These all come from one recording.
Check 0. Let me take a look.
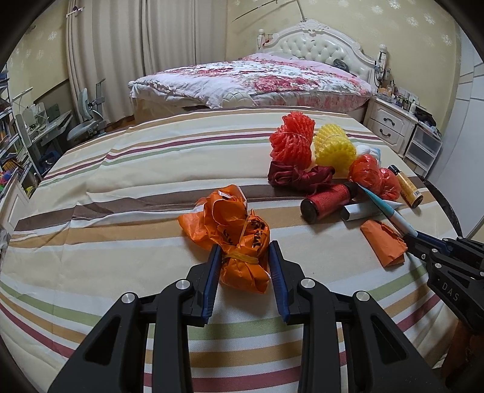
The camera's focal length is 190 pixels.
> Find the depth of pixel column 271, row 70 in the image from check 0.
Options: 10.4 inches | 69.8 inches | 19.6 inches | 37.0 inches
37.0 inches
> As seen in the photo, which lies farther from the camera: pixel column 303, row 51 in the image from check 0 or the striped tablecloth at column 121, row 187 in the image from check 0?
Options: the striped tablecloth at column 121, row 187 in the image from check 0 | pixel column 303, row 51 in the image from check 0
pixel column 303, row 51 in the image from check 0
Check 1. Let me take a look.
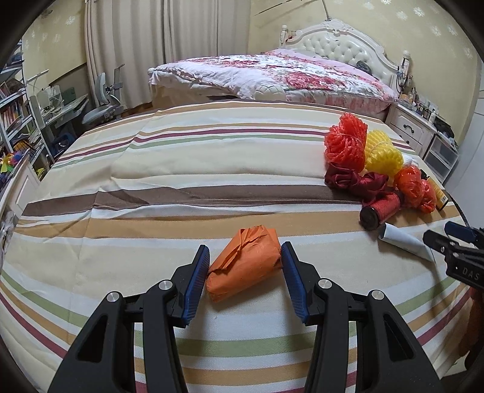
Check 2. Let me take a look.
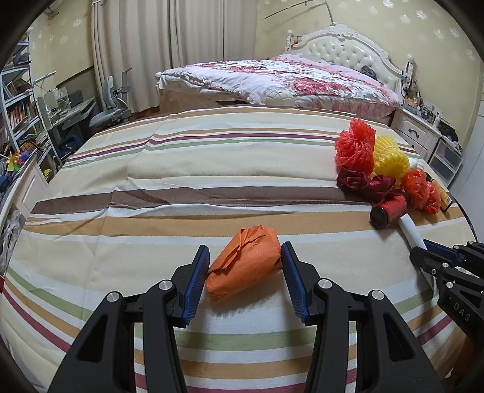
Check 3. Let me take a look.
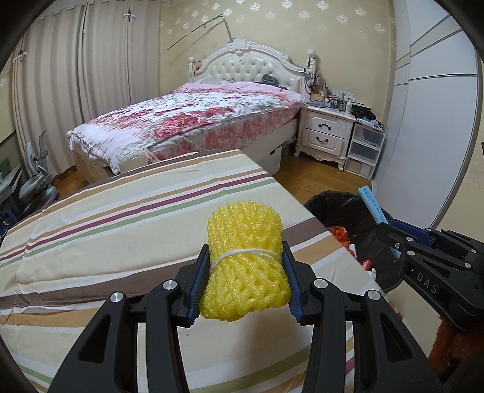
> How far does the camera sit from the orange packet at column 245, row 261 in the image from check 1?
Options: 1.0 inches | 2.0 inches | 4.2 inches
4.2 inches
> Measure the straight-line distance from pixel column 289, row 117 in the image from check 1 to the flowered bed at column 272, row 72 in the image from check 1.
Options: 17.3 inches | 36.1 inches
17.3 inches
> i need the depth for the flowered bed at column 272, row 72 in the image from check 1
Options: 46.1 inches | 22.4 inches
22.4 inches
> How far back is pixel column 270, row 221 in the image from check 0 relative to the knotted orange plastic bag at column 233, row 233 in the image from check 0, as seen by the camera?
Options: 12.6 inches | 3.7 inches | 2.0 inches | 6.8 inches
2.0 inches
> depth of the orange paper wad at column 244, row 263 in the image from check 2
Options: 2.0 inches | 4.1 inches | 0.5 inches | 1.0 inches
4.1 inches
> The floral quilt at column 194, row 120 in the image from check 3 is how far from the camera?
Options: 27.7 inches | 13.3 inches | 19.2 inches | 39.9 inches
27.7 inches
